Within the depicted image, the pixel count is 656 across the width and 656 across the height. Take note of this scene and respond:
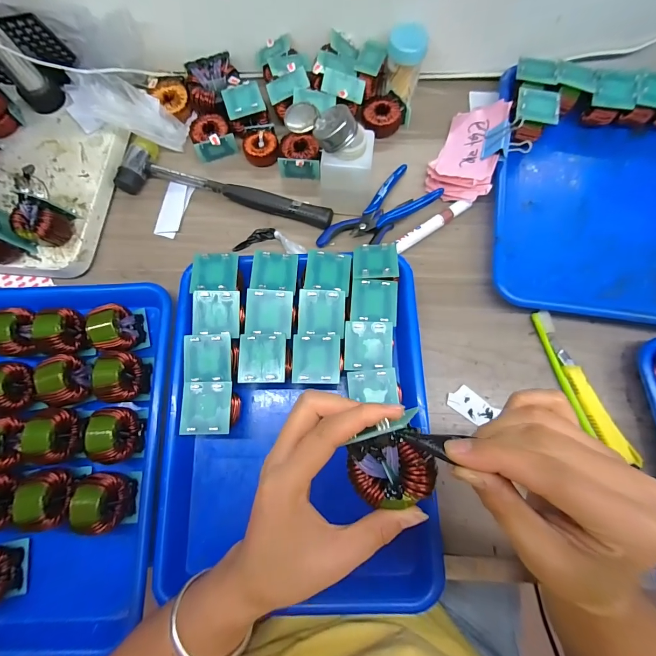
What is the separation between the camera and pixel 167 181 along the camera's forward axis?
17.12 inches

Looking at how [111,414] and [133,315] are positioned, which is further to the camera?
[133,315]

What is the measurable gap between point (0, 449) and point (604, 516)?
445mm

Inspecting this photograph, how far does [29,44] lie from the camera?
1.339ft

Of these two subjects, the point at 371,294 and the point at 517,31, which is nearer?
the point at 371,294

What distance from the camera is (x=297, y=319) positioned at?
33.4 centimetres

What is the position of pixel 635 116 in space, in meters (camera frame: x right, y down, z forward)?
(0.380, -0.262, 0.422)

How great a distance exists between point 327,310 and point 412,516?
19.8 centimetres

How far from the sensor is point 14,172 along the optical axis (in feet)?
1.363

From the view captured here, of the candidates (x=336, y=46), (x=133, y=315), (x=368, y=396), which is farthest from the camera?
(x=336, y=46)

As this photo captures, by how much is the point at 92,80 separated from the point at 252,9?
207mm

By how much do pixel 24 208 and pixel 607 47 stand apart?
703mm

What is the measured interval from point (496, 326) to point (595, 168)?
261 millimetres

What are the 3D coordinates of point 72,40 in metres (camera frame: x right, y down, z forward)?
(-0.324, -0.365, 0.434)

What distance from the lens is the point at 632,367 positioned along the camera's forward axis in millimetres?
354

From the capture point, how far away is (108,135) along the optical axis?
0.427m

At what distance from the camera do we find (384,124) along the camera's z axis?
1.397ft

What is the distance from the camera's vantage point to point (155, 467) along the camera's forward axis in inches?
12.61

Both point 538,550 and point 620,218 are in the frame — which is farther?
point 620,218

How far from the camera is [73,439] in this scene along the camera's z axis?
0.335 metres

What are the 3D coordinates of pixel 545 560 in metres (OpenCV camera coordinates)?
(0.097, 0.104, 0.152)

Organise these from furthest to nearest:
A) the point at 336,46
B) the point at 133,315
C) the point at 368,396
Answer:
the point at 336,46, the point at 133,315, the point at 368,396

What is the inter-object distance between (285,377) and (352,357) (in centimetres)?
6.6
